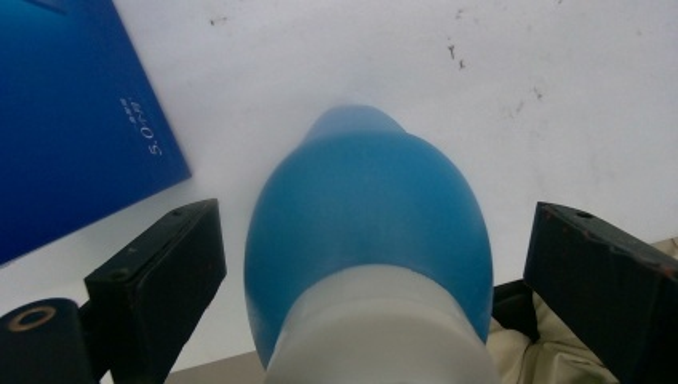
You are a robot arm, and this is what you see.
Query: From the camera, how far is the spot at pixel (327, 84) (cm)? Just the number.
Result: 21.1
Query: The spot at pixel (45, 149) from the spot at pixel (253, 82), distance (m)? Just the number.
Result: 0.112
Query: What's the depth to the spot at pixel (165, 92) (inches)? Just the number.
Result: 8.4
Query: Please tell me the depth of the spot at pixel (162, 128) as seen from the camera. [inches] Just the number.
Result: 8.2
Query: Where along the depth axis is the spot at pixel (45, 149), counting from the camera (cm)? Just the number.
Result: 13.1
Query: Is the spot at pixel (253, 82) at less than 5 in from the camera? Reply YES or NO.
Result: NO.
